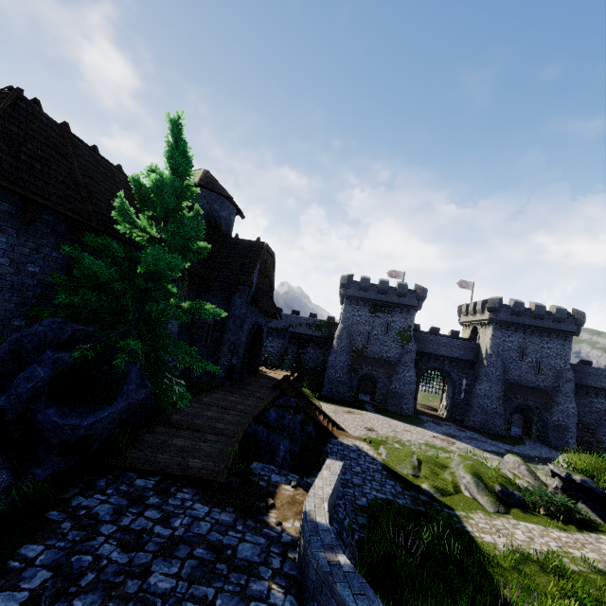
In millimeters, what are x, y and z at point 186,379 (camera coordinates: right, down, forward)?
(-6790, 4426, 17594)

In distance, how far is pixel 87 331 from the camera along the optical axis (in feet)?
22.6

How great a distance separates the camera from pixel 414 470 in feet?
48.5

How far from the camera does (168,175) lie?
845cm

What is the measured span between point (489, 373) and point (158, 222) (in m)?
42.1

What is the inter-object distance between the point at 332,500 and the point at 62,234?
34.2ft

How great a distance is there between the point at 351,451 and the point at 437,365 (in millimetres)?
32149

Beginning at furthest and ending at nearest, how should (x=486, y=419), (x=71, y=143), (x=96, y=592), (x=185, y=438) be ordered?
(x=486, y=419) > (x=71, y=143) > (x=185, y=438) > (x=96, y=592)

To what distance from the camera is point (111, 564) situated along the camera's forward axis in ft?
14.9

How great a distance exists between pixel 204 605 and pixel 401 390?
3933 cm

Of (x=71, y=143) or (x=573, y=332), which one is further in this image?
(x=573, y=332)

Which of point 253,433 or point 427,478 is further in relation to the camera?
point 427,478

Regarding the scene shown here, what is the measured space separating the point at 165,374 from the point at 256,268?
33.1ft

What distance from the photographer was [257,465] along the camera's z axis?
27.9ft

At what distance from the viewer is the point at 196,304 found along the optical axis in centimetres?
857

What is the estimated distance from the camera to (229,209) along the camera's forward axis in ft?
69.6

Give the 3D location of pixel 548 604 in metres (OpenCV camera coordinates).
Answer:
(6.25, 7.67, 7.71)

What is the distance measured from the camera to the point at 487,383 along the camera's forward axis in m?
39.4

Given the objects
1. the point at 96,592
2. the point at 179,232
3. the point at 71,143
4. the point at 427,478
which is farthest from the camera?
the point at 427,478

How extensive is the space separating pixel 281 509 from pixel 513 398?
43.4m

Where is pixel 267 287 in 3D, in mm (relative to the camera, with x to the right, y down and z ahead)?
(-2602, -1145, 22203)

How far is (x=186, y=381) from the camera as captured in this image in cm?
1759

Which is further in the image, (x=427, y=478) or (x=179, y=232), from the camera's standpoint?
(x=427, y=478)
